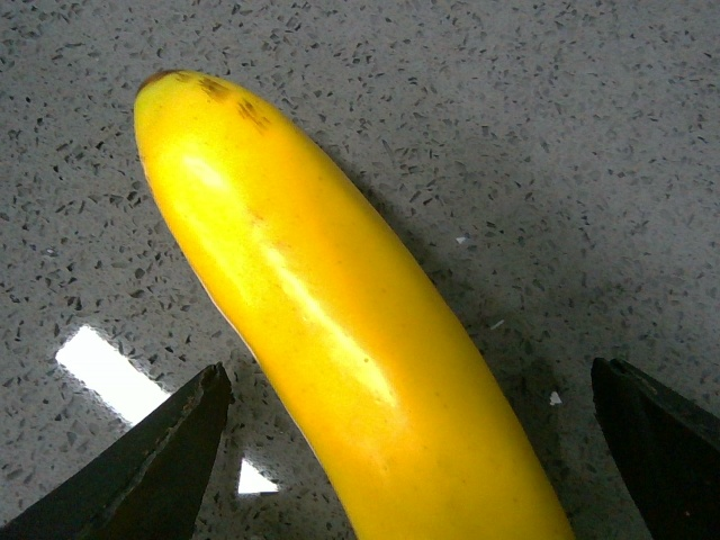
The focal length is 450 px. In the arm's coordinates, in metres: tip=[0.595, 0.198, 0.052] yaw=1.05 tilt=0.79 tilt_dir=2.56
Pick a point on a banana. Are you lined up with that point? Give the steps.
Banana: at (398, 405)
Spot straight below the gripper: (395, 375)
Error right in the image ≈ -0.002 m
Error up in the image ≈ -0.006 m
Image right, in the arm's axes = (cos(yaw), sin(yaw)) = (cos(1.05), sin(1.05)) = (0.498, 0.867)
Image up, in the arm's axes = (-sin(yaw), cos(yaw)) = (-0.867, 0.498)
Move = error right × image right + error up × image up = -0.002 × (0.498, 0.867) + (-0.006) × (-0.867, 0.498) = (0.004, -0.005) m
Goal = tip + move = (0.595, 0.198) + (0.004, -0.005) = (0.599, 0.193) m
Length of the move = √(0.004² + (-0.005)²) = 0.006 m
Lined up (within 0.02 m)? 0.006 < 0.02, so yes
